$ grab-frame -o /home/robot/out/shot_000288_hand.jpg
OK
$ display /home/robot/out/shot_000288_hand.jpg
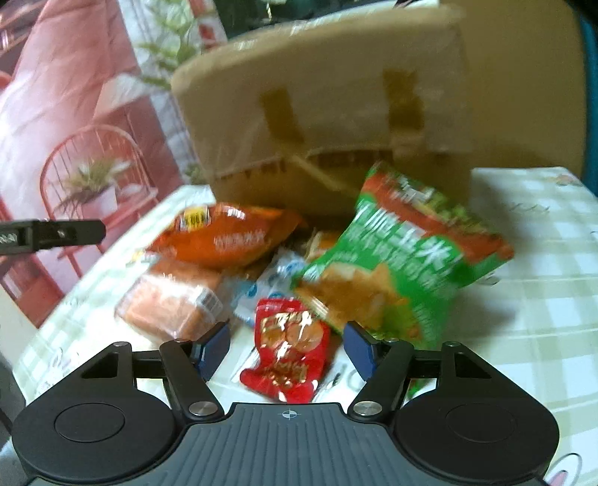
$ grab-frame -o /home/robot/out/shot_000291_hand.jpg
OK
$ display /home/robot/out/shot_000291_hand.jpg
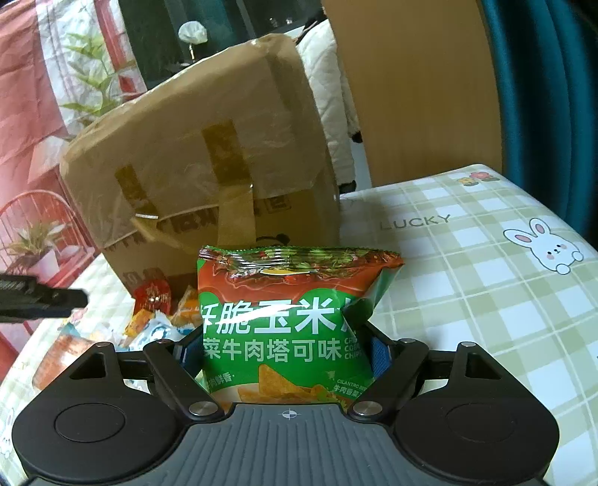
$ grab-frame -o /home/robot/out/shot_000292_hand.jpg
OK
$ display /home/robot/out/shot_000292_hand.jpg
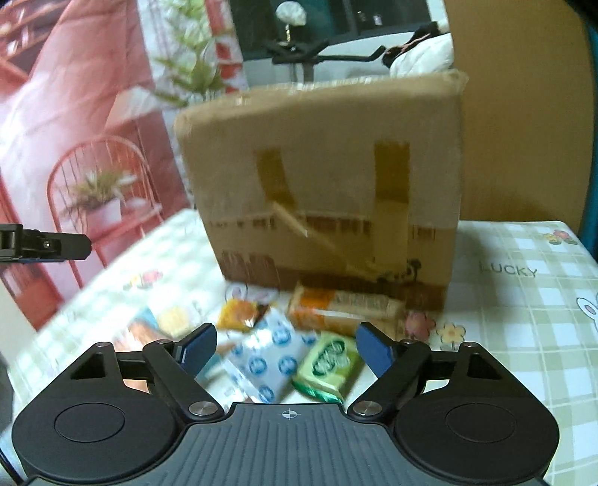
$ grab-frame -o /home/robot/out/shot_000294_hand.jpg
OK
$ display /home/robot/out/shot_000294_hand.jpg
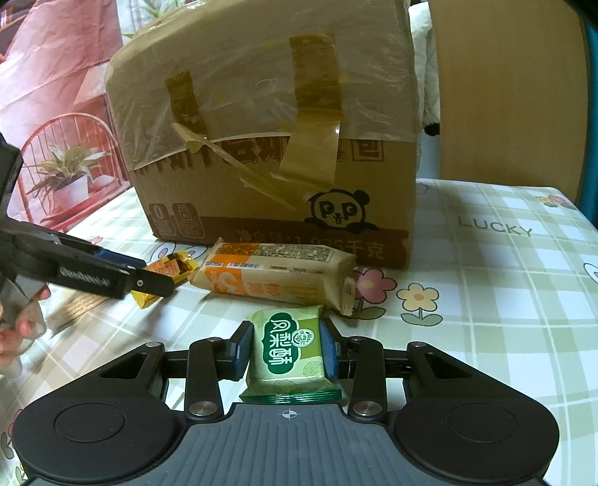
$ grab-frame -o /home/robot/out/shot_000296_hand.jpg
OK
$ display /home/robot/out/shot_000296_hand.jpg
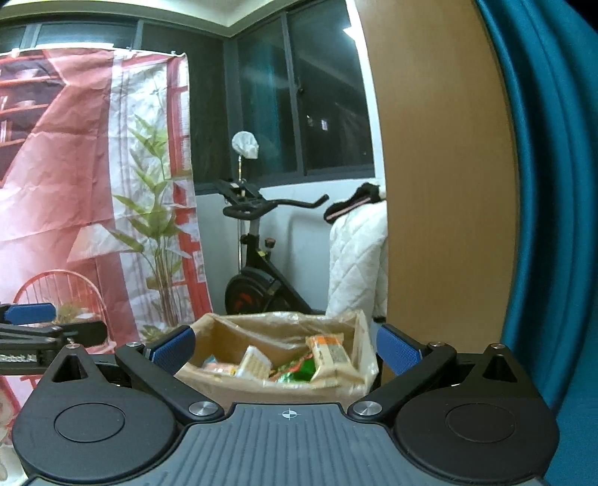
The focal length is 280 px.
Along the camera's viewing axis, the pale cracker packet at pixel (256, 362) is 43 cm out.
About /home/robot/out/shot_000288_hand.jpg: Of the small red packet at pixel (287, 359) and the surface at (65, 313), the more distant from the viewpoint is the surface at (65, 313).
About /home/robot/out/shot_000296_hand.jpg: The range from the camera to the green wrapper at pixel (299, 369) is 39 cm.
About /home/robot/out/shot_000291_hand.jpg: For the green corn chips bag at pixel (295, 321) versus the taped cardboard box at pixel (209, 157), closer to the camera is the green corn chips bag.
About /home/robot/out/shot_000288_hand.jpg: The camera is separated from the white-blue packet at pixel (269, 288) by 25 cm.
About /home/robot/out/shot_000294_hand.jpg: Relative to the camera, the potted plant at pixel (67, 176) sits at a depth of 74 cm.
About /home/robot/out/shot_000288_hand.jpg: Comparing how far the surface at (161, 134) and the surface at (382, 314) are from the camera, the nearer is the surface at (382, 314).
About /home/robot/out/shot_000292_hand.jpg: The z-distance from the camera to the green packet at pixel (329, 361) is 23 cm.
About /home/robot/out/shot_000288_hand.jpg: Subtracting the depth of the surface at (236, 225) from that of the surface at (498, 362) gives -9 cm.
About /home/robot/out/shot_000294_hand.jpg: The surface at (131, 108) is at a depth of 21 cm.
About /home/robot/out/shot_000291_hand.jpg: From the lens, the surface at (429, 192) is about 36 cm away.
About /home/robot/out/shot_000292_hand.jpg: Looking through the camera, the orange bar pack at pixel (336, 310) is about 26 cm away.
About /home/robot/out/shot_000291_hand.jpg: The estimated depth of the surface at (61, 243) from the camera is 81 cm.
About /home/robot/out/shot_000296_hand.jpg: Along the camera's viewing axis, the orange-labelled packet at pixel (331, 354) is 33 cm out.
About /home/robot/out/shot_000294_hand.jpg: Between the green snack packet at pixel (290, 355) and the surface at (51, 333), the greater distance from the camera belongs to the surface at (51, 333).
